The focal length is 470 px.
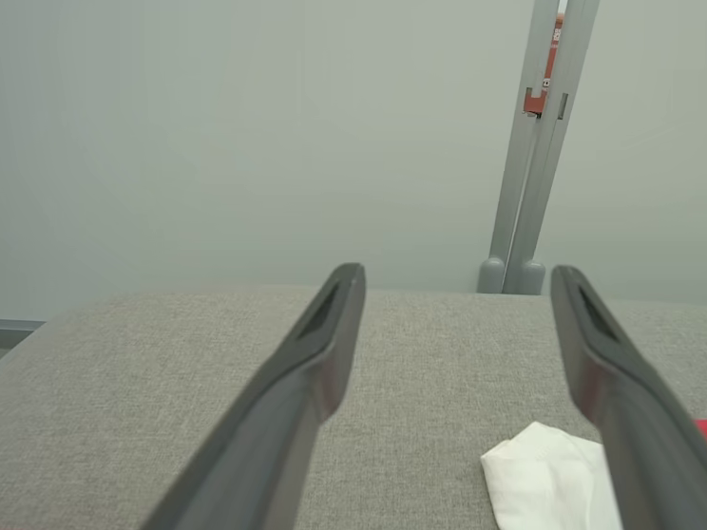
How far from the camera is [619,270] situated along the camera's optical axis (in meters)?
0.697

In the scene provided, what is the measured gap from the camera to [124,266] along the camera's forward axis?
2.572 feet

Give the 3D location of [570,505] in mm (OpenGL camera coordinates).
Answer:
(110, -124, -222)

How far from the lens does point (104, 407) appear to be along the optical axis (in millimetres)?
317

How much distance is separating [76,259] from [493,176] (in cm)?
64.4

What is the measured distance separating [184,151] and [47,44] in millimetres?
195

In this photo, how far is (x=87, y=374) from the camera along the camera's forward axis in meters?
0.346

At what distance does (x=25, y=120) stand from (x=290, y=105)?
1.155 ft

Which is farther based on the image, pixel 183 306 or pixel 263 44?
pixel 263 44

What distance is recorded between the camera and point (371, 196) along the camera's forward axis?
681 mm

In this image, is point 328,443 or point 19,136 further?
point 19,136

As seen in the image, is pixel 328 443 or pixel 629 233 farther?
pixel 629 233

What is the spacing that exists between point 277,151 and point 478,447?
507 millimetres

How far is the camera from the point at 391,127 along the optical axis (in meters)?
0.627

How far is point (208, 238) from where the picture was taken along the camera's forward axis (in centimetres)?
74.5

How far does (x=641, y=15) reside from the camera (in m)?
0.514

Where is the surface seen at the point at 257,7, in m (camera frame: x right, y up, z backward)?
(-0.112, 0.310, -0.574)

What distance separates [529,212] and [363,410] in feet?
1.578

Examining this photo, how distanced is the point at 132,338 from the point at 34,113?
46.5 cm

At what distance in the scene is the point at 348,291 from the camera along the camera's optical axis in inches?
3.78

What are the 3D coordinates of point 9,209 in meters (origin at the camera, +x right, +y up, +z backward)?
(-0.490, 0.081, -0.752)

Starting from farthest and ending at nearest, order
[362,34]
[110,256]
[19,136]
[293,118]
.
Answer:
[110,256]
[19,136]
[293,118]
[362,34]

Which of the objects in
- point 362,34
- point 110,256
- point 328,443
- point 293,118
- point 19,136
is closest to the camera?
point 328,443
